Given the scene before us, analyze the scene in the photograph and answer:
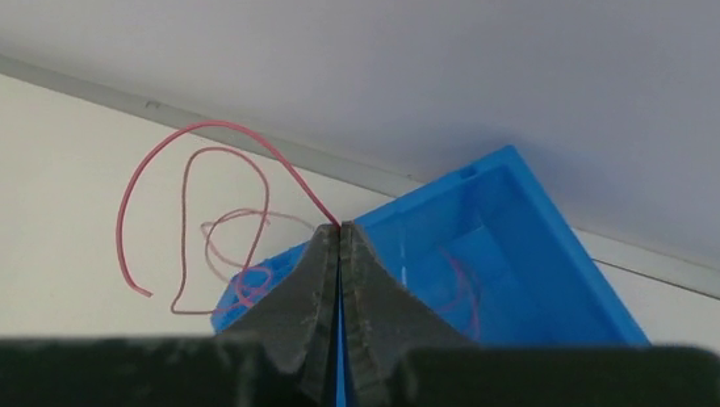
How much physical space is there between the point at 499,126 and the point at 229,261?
0.825 feet

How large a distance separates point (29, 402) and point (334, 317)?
6.2 cm

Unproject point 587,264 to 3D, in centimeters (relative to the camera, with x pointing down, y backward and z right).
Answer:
(3.6, -34.7, 13.6)

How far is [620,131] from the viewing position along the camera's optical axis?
34.3 centimetres

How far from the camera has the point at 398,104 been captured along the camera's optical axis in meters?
0.401

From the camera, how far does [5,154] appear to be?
21.17 inches

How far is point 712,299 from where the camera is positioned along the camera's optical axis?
0.447m

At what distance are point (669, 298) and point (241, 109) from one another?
38.6 centimetres

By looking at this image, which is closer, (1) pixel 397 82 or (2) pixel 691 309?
(1) pixel 397 82

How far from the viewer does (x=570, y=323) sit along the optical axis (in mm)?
395

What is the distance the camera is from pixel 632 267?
1.521 ft

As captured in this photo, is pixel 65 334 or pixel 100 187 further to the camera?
pixel 100 187

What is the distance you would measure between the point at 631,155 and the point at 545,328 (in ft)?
0.491

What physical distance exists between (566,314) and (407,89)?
18.8 cm

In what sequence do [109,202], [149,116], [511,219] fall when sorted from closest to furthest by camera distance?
[511,219], [109,202], [149,116]

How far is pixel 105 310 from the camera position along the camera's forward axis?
0.472 meters

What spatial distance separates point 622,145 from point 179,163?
374mm

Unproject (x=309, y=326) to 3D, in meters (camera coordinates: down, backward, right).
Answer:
(0.017, -0.082, -0.008)

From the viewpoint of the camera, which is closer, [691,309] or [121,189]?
[691,309]

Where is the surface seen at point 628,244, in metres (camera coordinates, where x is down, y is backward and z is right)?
(0.033, -0.472, 0.219)

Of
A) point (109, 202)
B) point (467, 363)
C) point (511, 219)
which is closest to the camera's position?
point (467, 363)

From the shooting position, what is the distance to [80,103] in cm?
55.7

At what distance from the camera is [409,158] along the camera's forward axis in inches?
18.56
